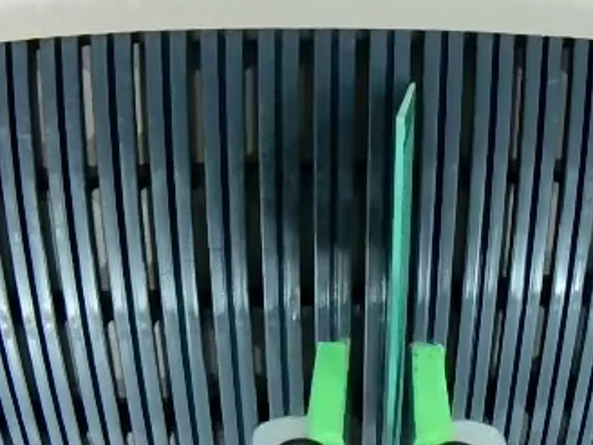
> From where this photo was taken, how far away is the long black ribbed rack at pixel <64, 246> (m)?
Looks like 0.192 m.
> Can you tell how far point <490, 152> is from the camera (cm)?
It's 19.2 cm away.
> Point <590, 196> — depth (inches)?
Close to 7.7 in.
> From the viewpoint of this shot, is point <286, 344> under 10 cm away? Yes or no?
no
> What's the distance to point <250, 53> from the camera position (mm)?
Somewhere near 183 mm.
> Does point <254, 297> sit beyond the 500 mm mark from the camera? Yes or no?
no
